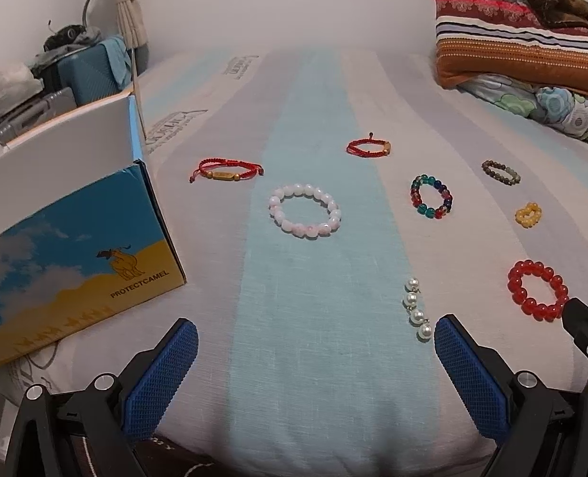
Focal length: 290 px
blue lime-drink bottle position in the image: can't see any blue lime-drink bottle
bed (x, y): column 299, row 87
